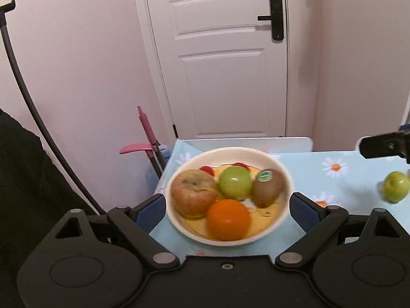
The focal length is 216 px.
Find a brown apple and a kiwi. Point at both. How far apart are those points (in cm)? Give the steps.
Brown apple: at (193, 192), depth ~ 28.5 cm
Kiwi: at (269, 187), depth ~ 31.3 cm
Gap across the image ~ 10.8 cm
Depth gap = 31.3 - 28.5 = 2.8 cm
Distance = sqrt(gap across the image**2 + depth gap**2) = sqrt(10.8**2 + 2.8**2) = 11.2 cm
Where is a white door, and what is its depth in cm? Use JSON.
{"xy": [227, 63], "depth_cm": 117.3}
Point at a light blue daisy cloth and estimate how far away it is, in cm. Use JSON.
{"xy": [340, 178], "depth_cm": 35.7}
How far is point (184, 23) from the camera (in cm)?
104.2
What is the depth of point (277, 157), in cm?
42.0
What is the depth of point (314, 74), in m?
1.154
